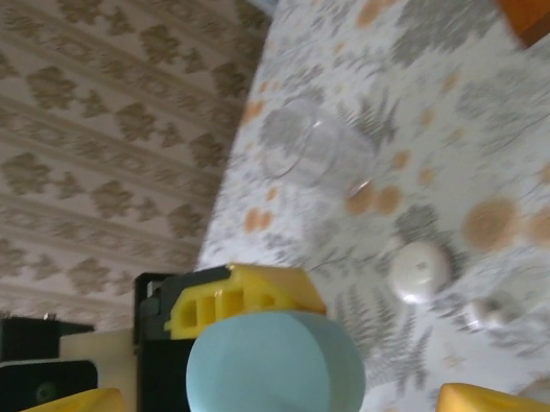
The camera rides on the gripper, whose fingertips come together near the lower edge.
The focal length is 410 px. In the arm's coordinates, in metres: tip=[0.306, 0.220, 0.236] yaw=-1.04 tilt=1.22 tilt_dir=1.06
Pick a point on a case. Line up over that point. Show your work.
Case: pixel (276, 381)
Spot straight below the gripper: (337, 410)
Error right in the picture ≈ -0.012 m
Error up in the picture ≈ 0.008 m
Picture right, in the arm's axes = (cos(yaw), sin(yaw)) = (cos(-1.04), sin(-1.04)) = (0.506, -0.862)
Picture up, in the arm's axes = (-sin(yaw), cos(yaw)) = (0.862, 0.506)
Move = error right × picture right + error up × picture up = -0.012 × (0.506, -0.862) + 0.008 × (0.862, 0.506) = (0.001, 0.014) m
New position = tip + move = (0.306, 0.220) + (0.001, 0.014) = (0.307, 0.234) m
Distance to move = √(0.001² + 0.014²) = 0.014 m
Lined up before the move (within 0.02 m)? 0.014 < 0.02, so yes
